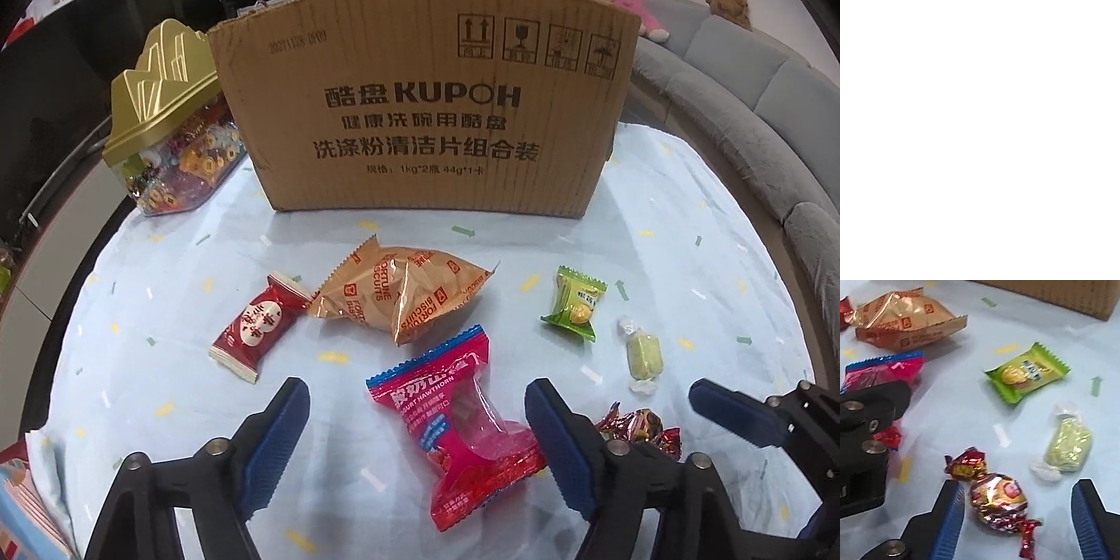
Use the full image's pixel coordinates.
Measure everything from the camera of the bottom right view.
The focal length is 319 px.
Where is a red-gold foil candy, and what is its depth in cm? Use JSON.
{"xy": [997, 498], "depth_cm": 12.9}
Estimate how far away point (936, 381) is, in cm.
18.8
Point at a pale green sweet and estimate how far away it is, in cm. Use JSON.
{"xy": [1066, 447], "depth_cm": 15.0}
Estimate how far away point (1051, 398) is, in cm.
17.8
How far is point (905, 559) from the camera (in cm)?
7.0
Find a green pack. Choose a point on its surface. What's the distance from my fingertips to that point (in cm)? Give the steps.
Where the fingertips would meet: at (1020, 489), depth ≈ 12.9 cm
Green pack: at (1025, 372), depth ≈ 17.2 cm
Forward = object depth - fingertip depth = 17.2 - 12.9 = 4.3 cm
Right of the fingertips ≈ 0.3 cm
Down from the fingertips ≈ -5.2 cm
Total distance = sqrt(forward^2 + right^2 + down^2) = sqrt(4.3^2 + 0.3^2 + (-5.2)^2) = 6.8 cm
